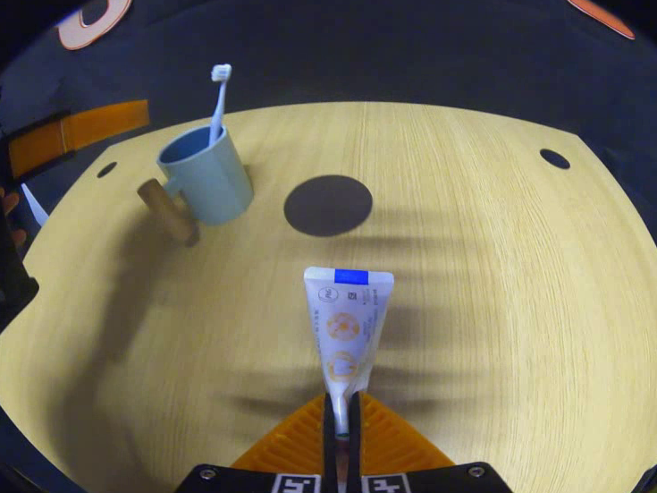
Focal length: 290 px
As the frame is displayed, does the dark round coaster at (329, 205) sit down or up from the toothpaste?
up
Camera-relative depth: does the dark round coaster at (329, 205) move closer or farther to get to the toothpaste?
closer
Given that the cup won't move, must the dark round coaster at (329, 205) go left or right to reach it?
left
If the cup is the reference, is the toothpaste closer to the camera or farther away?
closer
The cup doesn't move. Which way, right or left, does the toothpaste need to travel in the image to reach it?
left
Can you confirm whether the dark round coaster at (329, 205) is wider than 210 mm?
no
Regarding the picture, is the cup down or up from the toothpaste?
up
